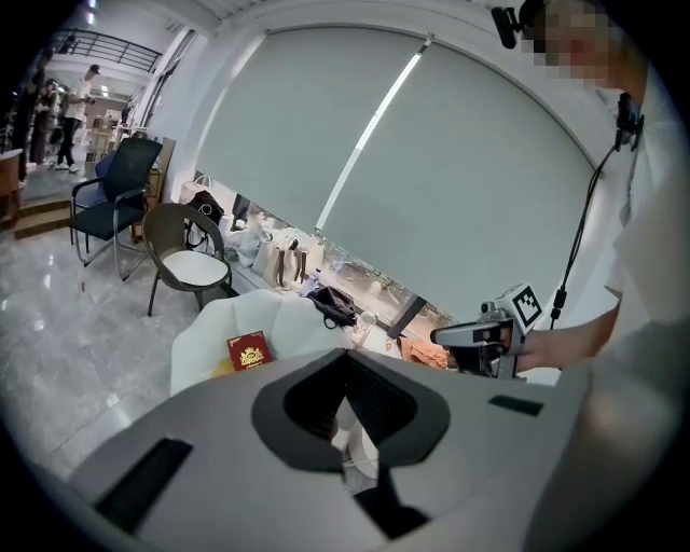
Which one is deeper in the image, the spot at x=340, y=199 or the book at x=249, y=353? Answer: spot at x=340, y=199
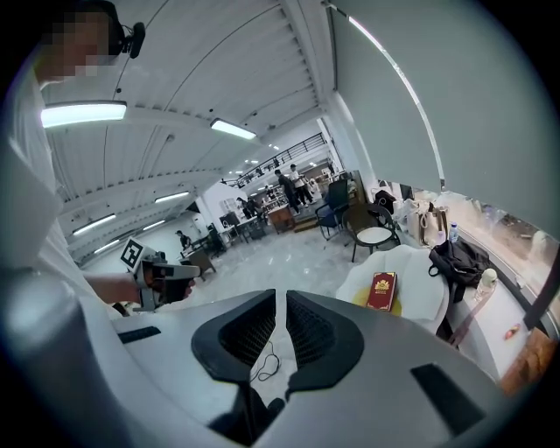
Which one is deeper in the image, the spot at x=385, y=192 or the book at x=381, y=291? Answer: spot at x=385, y=192
